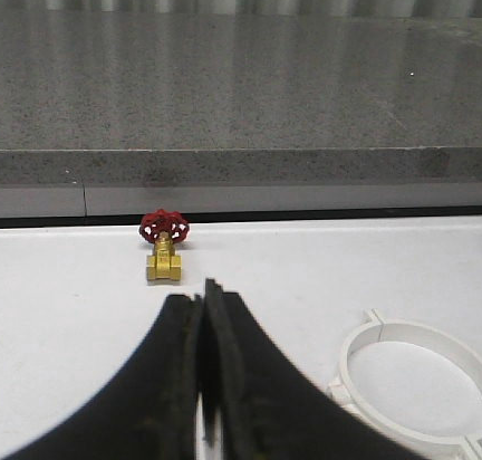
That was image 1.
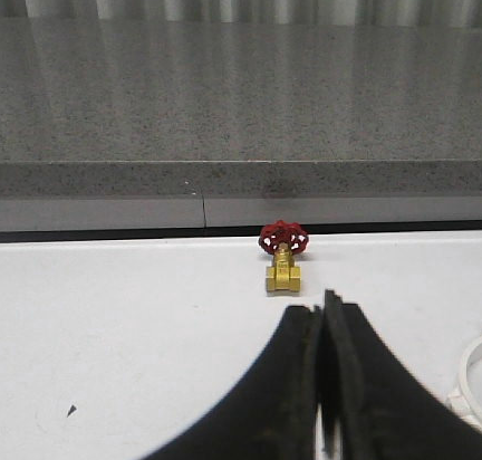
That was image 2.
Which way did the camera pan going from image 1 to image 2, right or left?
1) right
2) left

2)

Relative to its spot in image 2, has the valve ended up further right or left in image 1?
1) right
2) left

2)

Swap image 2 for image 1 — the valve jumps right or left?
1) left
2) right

1)

